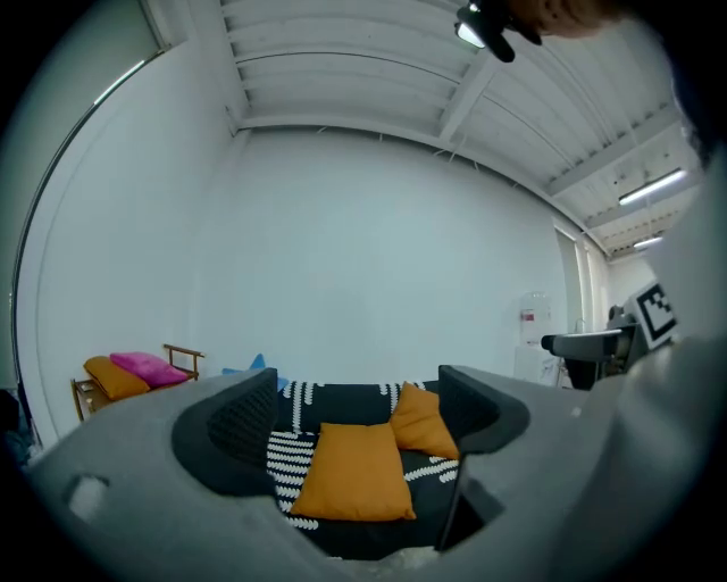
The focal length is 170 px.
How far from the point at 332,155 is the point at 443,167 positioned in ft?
3.493

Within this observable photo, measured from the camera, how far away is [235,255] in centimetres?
100.1

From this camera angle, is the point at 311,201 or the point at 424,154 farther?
the point at 424,154

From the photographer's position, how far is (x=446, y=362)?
43.27 inches

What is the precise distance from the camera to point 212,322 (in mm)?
911

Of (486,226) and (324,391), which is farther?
(486,226)

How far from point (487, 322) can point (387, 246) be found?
101.4 cm

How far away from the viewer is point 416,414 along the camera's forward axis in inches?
31.20

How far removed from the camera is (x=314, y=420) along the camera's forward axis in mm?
834

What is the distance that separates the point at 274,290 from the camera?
1.011m

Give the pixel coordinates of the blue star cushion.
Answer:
(253, 365)

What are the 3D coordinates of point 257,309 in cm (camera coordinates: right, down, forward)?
(-67.1, 14.3, 97.6)

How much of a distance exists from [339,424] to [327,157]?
1898 millimetres

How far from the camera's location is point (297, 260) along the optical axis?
3.480 feet

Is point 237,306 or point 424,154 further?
point 424,154

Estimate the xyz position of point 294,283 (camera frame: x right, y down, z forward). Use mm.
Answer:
(-435, -22, 1038)

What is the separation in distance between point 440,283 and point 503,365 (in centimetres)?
97.0

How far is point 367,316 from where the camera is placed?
3.518 ft
